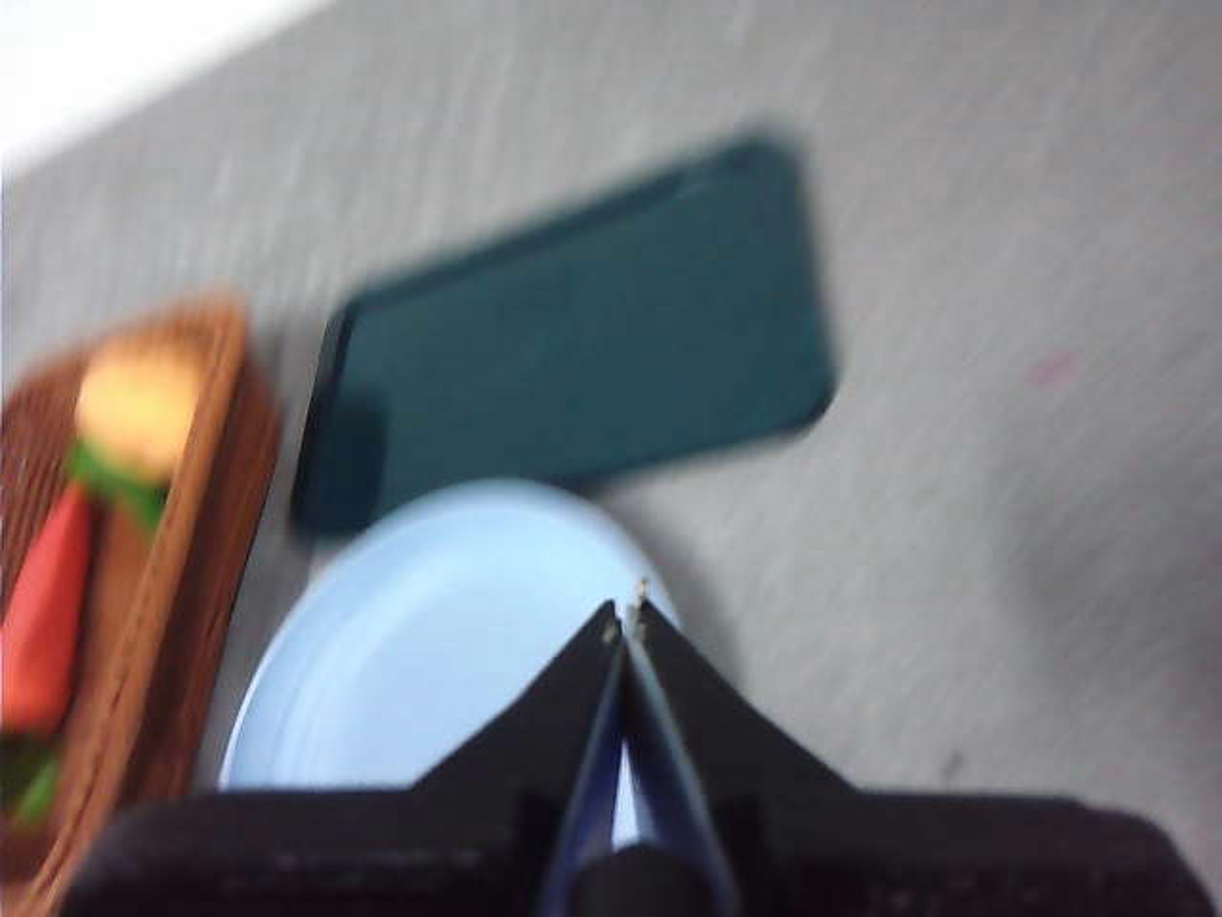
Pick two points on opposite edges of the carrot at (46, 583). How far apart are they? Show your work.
Physical size ≈ 13.0 cm
Edges: (26, 732), (59, 497)
Apparent size = √((59 - 26)² + (732 - 497)²) = 237 px
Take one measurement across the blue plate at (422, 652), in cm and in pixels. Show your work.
Physical size ≈ 17.6 cm
Edges: (227, 749), (618, 523)
Apparent size = √((618 - 227)² + (749 - 523)²) = 452 px
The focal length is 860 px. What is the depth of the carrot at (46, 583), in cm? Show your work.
Depth = focal length × physical size / apparent size = 860 × 13.0 / 237 = 47.2 cm
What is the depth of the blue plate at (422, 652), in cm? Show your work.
Depth = focal length × physical size / apparent size = 860 × 17.6 / 452 = 33.5 cm
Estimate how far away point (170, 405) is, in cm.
41.3
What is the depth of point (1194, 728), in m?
0.224
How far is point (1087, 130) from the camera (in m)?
0.319
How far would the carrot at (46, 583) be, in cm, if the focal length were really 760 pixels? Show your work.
Depth = focal length × physical size / apparent size = 760 × 13.0 / 237 = 41.7 cm
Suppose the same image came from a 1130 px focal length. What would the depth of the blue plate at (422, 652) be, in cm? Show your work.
Depth = focal length × physical size / apparent size = 1130 × 17.6 / 452 = 44.0 cm
